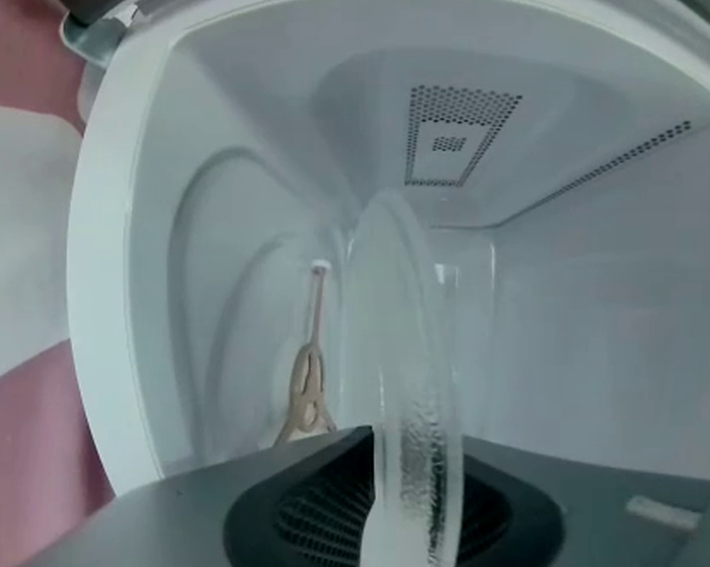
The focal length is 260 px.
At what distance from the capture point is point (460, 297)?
295 mm

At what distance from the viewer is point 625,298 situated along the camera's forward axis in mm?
103

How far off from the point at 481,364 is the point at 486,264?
124 millimetres

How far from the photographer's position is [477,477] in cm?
5.9

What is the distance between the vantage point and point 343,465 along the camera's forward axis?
0.253 ft

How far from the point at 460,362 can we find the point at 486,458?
246mm

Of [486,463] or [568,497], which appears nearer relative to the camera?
[568,497]

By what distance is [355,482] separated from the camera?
0.266ft

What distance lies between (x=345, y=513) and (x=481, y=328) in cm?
26.8

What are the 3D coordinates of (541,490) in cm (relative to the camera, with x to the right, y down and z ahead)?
(4.8, 5.5, 4.6)

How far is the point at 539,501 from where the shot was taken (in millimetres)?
42

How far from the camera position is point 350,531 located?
71 millimetres

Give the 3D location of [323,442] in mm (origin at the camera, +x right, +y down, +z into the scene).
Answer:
(-13, 59, 86)

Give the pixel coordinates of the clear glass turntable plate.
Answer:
(407, 439)

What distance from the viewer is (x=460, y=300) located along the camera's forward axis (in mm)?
295

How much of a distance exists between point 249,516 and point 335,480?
1.27 inches
